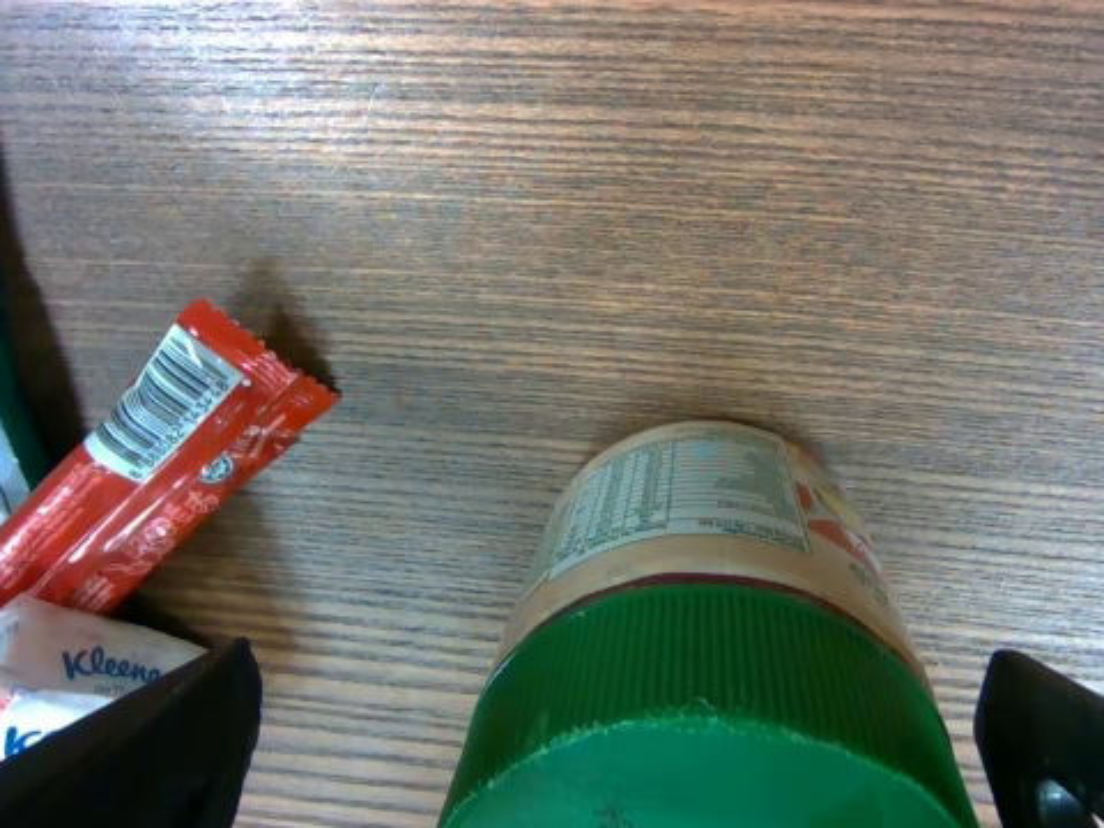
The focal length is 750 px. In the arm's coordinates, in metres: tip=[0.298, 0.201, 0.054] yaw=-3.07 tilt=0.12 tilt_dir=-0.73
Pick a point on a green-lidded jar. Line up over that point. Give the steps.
Green-lidded jar: pixel (709, 693)
Going straight down, the gripper lands at: (616, 686)
Gap right in the picture ≈ 0.011 m
Gap up in the picture ≈ 0.010 m
Picture right, in the arm's axes = (cos(yaw), sin(yaw)) = (cos(-3.07), sin(-3.07)) = (-0.997, -0.072)
Picture up, in the arm's axes = (-sin(yaw), cos(yaw)) = (0.072, -0.997)
Move = gap right × picture right + gap up × picture up = 0.011 × (-0.997, -0.072) + 0.010 × (0.072, -0.997) = (-0.010, -0.011) m
Goal = tip + move = (0.298, 0.201) + (-0.010, -0.011) = (0.288, 0.190) m
Distance to move = √((-0.010)² + (-0.011)²) = 0.015 m
Lined up before the move (within 0.02 m)? 0.015 < 0.02, so yes
